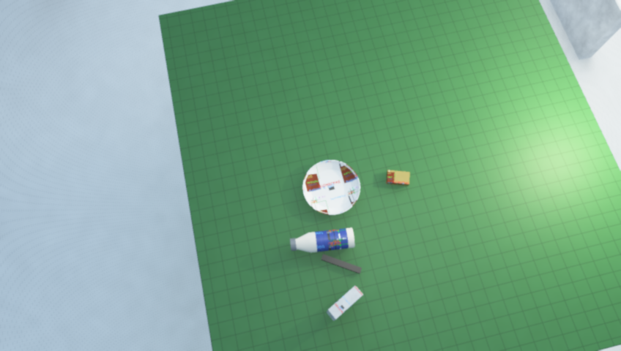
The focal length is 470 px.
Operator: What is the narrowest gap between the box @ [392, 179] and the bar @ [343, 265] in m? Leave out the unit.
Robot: 0.224
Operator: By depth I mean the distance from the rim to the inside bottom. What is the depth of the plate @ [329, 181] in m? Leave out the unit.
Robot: 0.016
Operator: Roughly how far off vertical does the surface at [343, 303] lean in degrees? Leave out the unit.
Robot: 90
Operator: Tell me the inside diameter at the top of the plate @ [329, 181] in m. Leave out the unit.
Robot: 0.141
